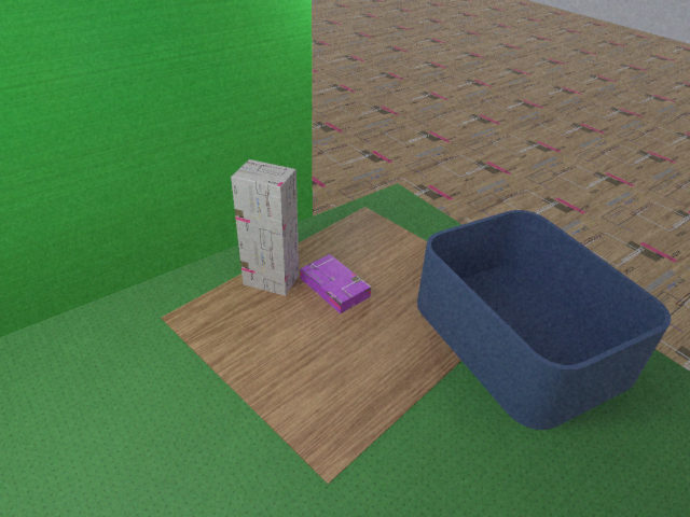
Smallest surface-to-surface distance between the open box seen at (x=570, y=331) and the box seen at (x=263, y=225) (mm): 191 mm
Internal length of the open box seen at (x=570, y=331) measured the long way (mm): 261 mm
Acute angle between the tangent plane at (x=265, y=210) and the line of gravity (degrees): 0 deg
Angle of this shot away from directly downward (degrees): 51 deg
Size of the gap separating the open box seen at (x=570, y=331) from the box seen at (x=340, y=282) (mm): 71 mm
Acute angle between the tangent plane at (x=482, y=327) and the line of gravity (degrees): 0 deg
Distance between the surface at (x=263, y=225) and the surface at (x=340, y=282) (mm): 149 mm
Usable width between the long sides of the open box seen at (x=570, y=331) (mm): 196 mm
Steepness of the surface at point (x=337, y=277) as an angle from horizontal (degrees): 0 deg
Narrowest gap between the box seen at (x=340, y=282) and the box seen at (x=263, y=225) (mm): 5 mm
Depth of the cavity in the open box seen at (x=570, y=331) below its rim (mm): 106 mm
